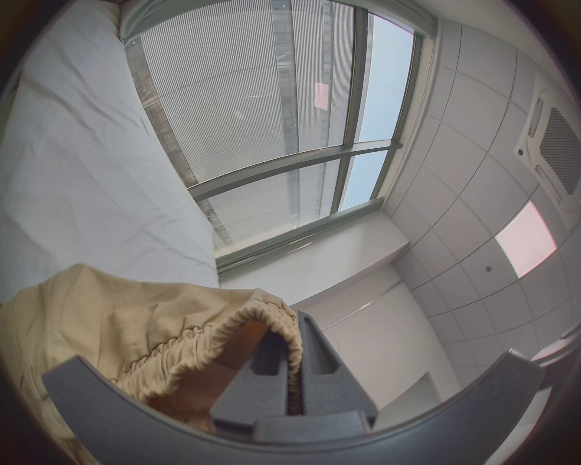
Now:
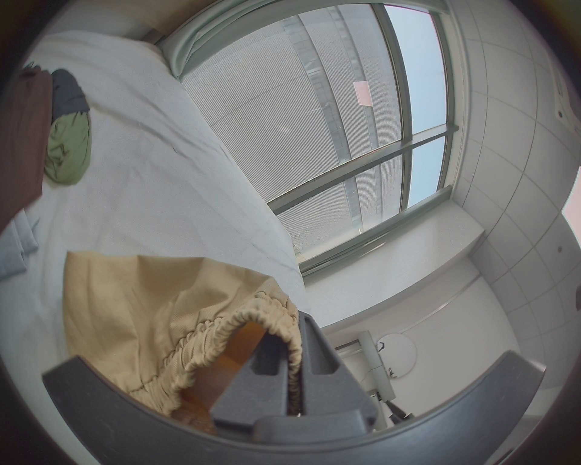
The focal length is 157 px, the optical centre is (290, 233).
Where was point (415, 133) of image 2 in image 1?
[357, 142]
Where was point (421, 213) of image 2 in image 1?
[350, 219]
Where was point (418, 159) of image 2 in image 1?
[357, 168]
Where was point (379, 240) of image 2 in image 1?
[306, 240]
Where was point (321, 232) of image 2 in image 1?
[247, 226]
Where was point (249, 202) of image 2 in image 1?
[159, 184]
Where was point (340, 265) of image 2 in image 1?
[265, 260]
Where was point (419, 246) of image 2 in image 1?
[344, 249]
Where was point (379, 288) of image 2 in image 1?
[301, 286]
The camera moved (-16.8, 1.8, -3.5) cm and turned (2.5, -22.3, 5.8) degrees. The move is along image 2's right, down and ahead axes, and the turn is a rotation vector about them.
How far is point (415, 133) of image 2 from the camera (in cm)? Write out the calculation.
Same point in image 1: (357, 142)
Lens distortion: too large to triangulate
Depth by eye ≈ 129.6 cm
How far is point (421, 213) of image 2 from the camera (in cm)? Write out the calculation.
Same point in image 1: (350, 219)
Lens distortion: too large to triangulate
Depth by eye ≈ 189.3 cm
